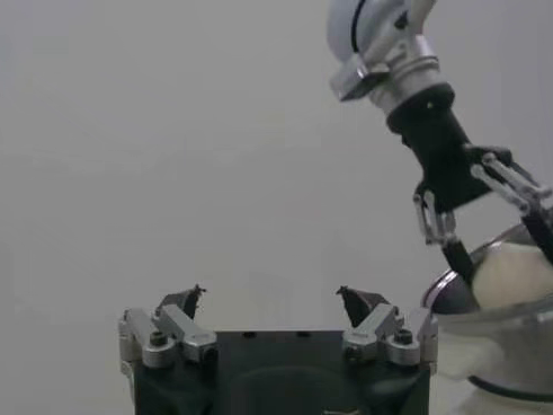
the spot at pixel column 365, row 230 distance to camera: 66 centimetres
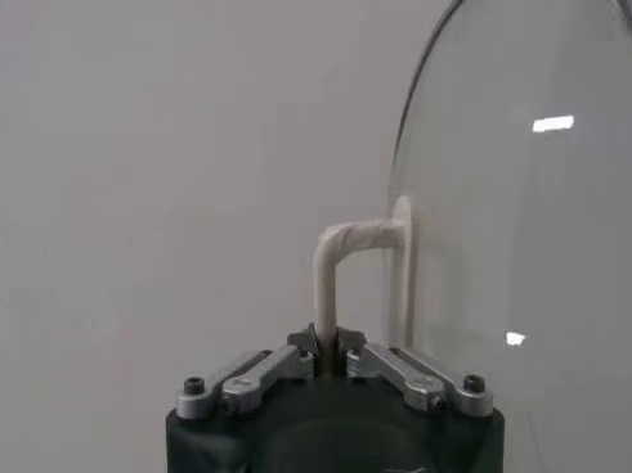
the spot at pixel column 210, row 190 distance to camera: 50 centimetres
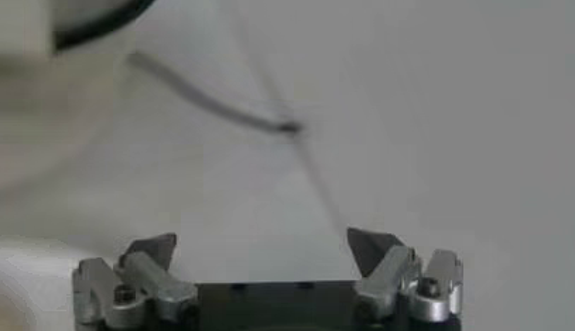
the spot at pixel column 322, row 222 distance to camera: 43 centimetres
